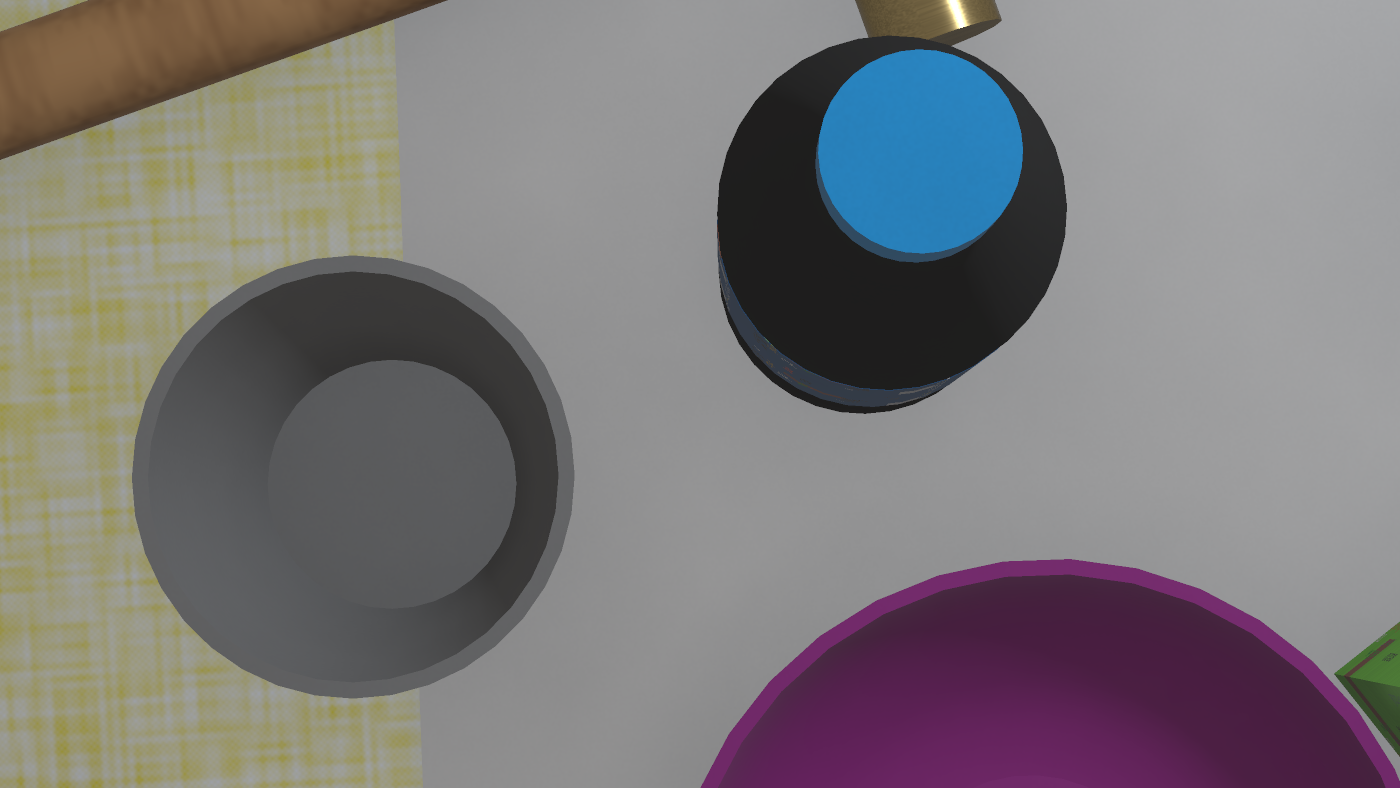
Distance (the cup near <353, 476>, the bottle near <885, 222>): 25 cm
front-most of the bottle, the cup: the bottle
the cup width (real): 8 cm
